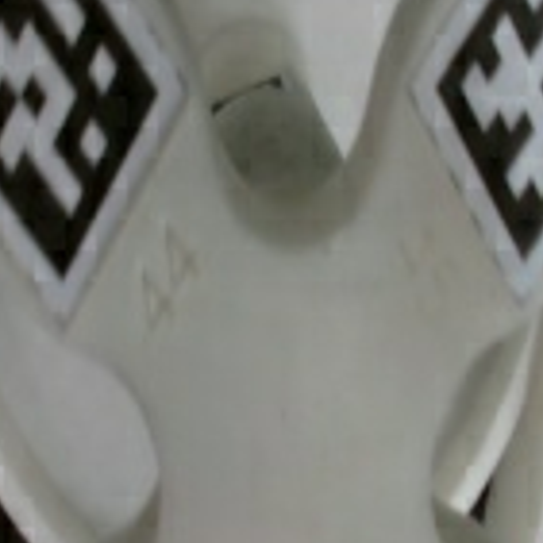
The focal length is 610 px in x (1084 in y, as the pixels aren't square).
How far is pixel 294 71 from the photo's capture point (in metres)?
0.172

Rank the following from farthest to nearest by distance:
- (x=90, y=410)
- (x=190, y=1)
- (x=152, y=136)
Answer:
1. (x=90, y=410)
2. (x=190, y=1)
3. (x=152, y=136)

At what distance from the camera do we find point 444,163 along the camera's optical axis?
8.2 cm

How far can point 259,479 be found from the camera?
0.299ft

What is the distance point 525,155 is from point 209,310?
0.044 m

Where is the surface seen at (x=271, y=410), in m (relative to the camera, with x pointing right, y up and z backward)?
(0.000, -0.011, -0.089)

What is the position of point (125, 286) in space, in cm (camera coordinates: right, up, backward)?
(-2.0, -0.1, -8.3)

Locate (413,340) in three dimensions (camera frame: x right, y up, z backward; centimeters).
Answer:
(2.0, -0.6, -8.8)

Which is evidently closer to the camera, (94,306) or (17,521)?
(94,306)

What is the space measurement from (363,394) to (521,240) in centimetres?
2.5

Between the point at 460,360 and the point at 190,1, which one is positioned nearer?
the point at 460,360

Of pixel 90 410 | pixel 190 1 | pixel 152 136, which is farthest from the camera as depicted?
pixel 90 410

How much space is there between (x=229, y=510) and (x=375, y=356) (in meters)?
0.025

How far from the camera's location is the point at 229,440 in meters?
0.089

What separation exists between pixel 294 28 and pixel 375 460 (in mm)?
110

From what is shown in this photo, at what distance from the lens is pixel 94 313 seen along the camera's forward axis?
83 mm

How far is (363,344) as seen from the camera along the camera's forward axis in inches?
3.47

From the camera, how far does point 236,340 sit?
8.6cm

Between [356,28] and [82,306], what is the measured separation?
0.410 ft

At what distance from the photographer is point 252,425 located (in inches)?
3.51

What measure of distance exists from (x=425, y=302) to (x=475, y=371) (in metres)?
0.138

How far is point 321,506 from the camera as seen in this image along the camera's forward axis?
9.3 cm

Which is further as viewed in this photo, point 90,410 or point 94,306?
point 90,410
